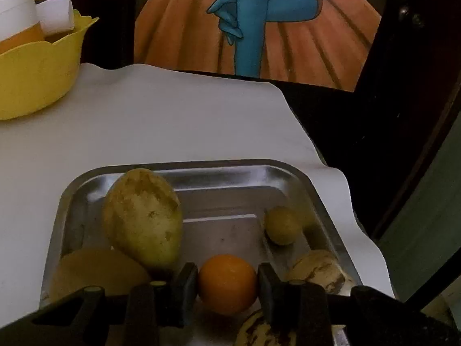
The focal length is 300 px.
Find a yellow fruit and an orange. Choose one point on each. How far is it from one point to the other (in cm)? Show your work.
Yellow fruit: at (142, 211), depth: about 16.5 cm
Orange: at (225, 279), depth: about 13.9 cm
Offset in the image plane: about 5.6 cm
Depth offset = 16.5 - 13.9 = 2.6 cm
Total distance = sqrt(offset in the image plane^2 + depth offset^2) = sqrt(5.6^2 + 2.6^2) = 6.2 cm
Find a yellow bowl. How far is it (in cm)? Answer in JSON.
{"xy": [27, 78], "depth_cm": 24.7}
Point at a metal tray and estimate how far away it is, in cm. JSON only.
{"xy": [225, 199], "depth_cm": 24.3}
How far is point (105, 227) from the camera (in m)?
0.17
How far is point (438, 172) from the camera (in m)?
0.62
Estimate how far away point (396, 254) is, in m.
0.79
